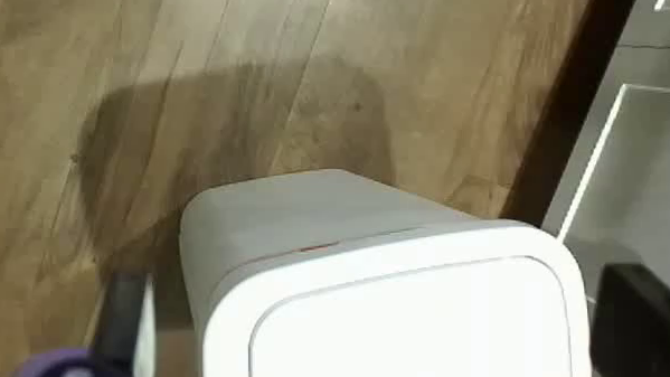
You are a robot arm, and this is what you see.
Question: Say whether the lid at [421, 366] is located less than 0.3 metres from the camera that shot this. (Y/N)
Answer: N

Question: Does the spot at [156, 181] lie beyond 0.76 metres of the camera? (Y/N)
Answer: Y

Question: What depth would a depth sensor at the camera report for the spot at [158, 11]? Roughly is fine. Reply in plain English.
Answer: 1.2 metres from the camera.

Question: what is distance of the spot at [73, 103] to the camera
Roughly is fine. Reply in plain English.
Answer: It's about 1.2 metres away.

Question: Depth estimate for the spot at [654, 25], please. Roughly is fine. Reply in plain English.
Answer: 1.3 metres, roughly.

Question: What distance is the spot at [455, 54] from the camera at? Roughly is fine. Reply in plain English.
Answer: It's roughly 1.4 metres from the lens.

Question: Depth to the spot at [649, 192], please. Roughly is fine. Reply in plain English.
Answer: Its depth is about 1.2 metres.

